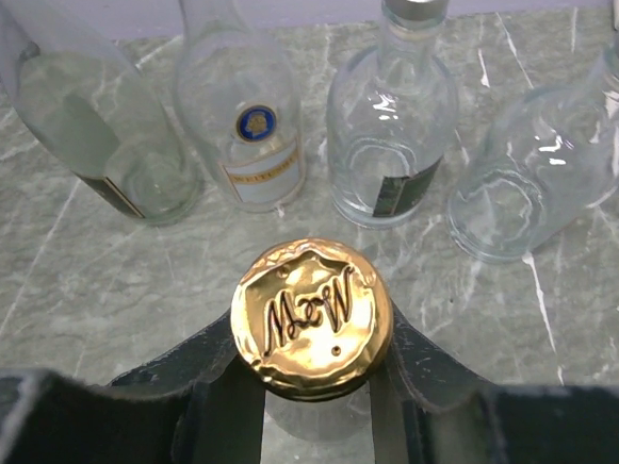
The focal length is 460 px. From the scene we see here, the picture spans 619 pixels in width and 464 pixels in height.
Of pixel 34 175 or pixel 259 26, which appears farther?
pixel 259 26

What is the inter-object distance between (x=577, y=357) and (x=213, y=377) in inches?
15.72

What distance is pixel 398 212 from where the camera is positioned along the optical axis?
388 mm

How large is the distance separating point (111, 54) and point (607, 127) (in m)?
0.30

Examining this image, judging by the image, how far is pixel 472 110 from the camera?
1.524 feet

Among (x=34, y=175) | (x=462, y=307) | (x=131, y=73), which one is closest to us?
(x=131, y=73)

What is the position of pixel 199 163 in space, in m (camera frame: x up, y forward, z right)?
(0.066, 0.457, -0.105)

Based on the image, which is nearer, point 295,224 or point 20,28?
point 20,28

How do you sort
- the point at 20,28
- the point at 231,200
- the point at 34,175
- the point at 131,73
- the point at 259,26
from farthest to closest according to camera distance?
the point at 259,26 > the point at 34,175 > the point at 231,200 > the point at 131,73 > the point at 20,28

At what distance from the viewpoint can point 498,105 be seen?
464 millimetres

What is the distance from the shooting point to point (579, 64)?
1.565 feet

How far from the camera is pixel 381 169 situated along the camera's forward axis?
31.7 cm

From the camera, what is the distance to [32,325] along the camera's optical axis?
413mm

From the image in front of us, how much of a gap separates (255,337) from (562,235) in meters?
0.40

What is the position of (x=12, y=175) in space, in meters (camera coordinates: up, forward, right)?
(0.055, 0.463, -0.285)

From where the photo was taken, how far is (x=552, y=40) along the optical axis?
1.604 ft

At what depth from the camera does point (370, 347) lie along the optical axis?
0.314ft

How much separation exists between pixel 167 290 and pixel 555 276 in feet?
1.15

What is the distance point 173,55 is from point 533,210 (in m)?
0.40

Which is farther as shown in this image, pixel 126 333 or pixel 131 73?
pixel 126 333

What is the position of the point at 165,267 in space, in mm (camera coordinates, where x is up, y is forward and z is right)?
(-32, 424, -128)

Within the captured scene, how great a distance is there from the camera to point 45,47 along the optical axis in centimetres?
25.7

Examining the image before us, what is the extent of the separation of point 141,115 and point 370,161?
6.26 inches
